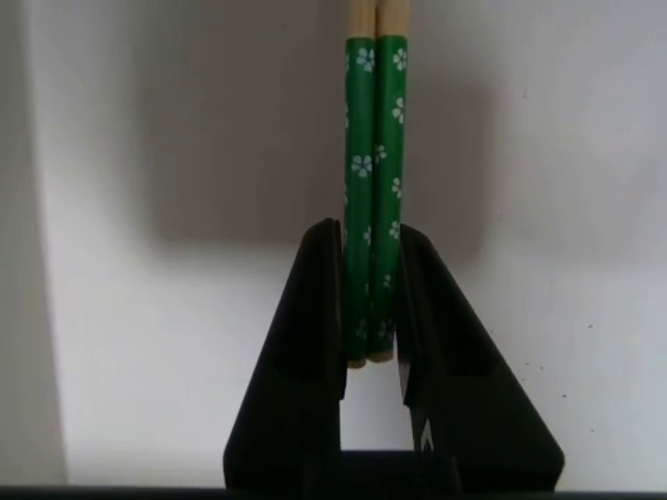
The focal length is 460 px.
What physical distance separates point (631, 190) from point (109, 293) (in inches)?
6.36

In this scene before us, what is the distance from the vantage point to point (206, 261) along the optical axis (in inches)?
5.47

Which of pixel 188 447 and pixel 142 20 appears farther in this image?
pixel 188 447

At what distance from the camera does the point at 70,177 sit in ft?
0.420

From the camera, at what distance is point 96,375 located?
0.153 meters

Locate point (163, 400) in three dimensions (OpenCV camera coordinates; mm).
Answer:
(-59, 52, 157)

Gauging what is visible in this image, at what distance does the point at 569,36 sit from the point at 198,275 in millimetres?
124

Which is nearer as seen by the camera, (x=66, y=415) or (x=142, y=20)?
(x=142, y=20)

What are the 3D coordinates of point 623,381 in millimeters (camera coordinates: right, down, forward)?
(99, 45, 156)

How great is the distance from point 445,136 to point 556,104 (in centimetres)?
3.2

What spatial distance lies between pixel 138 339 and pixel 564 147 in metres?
0.143

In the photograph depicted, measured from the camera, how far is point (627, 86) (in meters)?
0.125

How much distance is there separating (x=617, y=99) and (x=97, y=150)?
14.5 cm

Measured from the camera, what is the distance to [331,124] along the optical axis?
128 millimetres

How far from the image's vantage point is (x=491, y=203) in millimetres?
135

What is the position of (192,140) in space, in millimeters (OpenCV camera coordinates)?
(-39, -30, 126)

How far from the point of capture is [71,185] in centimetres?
12.9

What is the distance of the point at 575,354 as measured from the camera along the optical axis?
5.98 inches

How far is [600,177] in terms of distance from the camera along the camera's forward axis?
0.436 feet

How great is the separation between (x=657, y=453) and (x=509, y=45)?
155mm
